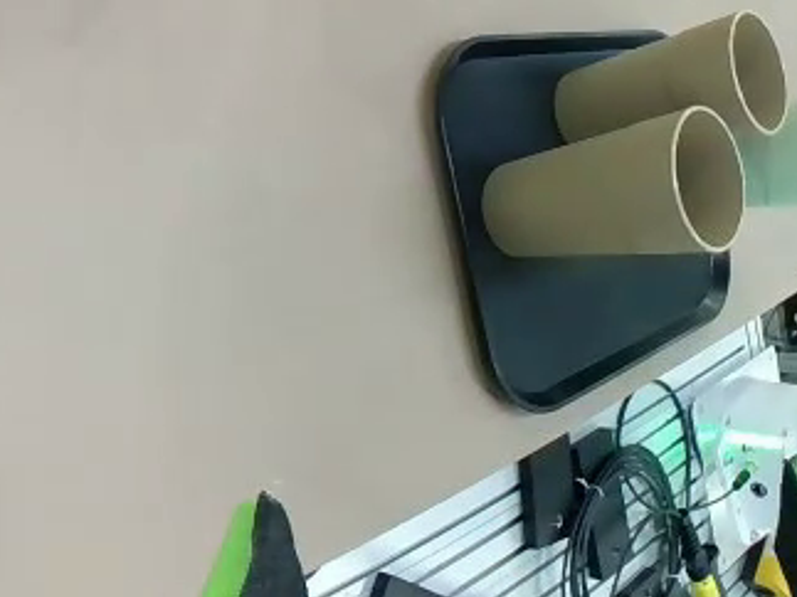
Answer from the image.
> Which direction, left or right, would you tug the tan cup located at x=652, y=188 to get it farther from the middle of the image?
right
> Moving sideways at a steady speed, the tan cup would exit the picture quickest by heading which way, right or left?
right
